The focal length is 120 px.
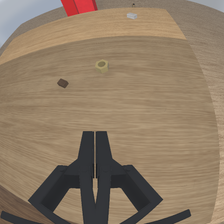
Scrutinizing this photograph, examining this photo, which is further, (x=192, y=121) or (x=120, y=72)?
(x=120, y=72)

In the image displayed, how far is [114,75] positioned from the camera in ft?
1.187

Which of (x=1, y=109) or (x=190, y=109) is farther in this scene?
(x=1, y=109)

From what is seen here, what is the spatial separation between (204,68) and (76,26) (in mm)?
1696

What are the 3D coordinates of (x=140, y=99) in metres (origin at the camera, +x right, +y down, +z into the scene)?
(0.076, -0.034, 0.320)

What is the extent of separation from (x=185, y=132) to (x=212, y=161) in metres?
0.117

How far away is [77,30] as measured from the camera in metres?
0.511

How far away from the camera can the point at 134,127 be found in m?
0.293

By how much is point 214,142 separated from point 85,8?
6.017ft

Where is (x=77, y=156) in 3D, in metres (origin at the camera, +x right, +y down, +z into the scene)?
(-0.083, 0.109, 0.280)

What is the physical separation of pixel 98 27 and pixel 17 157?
2.082ft

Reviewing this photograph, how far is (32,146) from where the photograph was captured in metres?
0.301

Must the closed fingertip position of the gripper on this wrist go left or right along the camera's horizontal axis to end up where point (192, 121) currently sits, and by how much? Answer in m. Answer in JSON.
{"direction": "right", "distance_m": 0.228}

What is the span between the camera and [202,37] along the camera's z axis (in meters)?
1.602

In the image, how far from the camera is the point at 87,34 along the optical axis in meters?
0.479

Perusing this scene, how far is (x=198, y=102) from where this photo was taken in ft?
0.964

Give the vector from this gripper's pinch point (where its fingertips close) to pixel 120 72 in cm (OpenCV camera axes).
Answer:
(4.4, -14.8, 24.9)

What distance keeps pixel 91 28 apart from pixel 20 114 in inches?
19.57

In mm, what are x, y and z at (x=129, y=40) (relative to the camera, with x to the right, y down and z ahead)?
(76, -273, 422)

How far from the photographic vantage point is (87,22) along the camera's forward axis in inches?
21.09

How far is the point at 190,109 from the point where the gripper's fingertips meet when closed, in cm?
29.2

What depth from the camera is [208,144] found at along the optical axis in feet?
0.814

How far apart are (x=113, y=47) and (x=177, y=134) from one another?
14.14 inches
